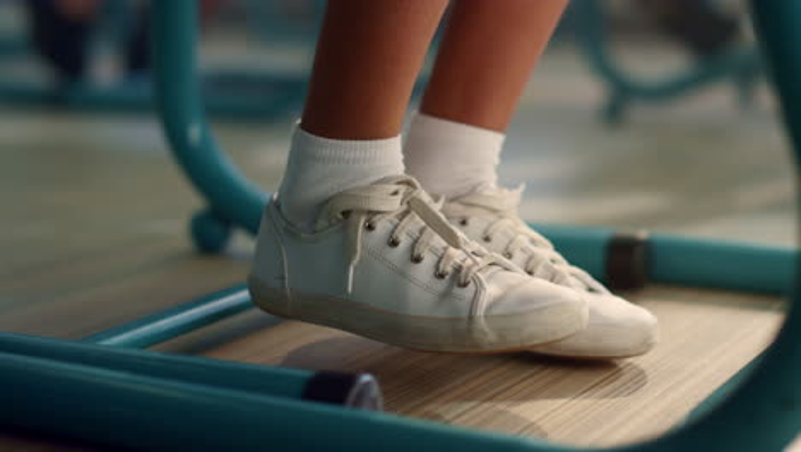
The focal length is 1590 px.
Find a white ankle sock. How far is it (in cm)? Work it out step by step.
Pixel: (331, 172)
Edges: (278, 196), (399, 142)
Apparent span = sqrt((399 - 278)^2 + (196 - 142)^2) = 133 px
True span ≈ 8.5 cm
Depth = focal length * true span / apparent span = 1590 * 8.5 / 133 = 101.6 cm
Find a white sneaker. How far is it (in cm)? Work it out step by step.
Pixel: (406, 276)
Edges: (259, 242), (584, 321)
Apparent span = sqrt((584 - 259)^2 + (321 - 242)^2) = 334 px
True span ≈ 21.5 cm
Depth = focal length * true span / apparent span = 1590 * 21.5 / 334 = 102.4 cm
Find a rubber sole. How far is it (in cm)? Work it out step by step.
Pixel: (427, 327)
Edges: (255, 303), (577, 331)
Apparent span = sqrt((577 - 255)^2 + (331 - 303)^2) = 323 px
True span ≈ 20.7 cm
Depth = focal length * true span / apparent span = 1590 * 20.7 / 323 = 101.9 cm
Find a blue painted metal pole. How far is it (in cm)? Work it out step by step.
Pixel: (682, 259)
Edges: (534, 225), (791, 273)
Apparent span = sqrt((791 - 534)^2 + (273 - 225)^2) = 261 px
True span ≈ 22.1 cm
Depth = focal length * true span / apparent span = 1590 * 22.1 / 261 = 134.6 cm
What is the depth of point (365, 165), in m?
1.02
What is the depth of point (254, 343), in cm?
117.7
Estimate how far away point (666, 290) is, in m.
1.35
